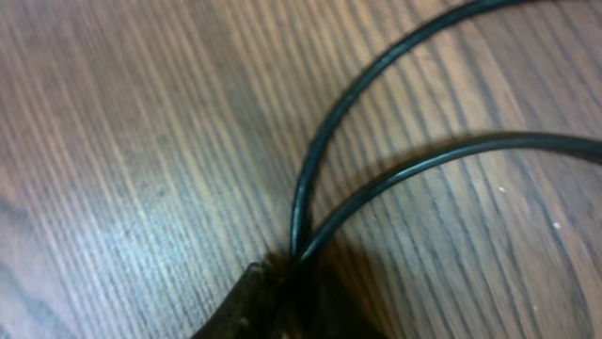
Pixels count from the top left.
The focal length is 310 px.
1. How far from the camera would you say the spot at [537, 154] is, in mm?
Somewhere near 94 millimetres.
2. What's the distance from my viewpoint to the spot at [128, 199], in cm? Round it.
Estimated at 10 centimetres.
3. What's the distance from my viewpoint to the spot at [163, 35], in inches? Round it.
4 inches, roughly.
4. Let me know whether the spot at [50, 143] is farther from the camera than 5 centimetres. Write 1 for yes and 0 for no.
1
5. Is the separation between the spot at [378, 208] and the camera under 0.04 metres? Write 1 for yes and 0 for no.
0
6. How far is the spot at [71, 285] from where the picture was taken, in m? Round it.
Looks like 0.11 metres.
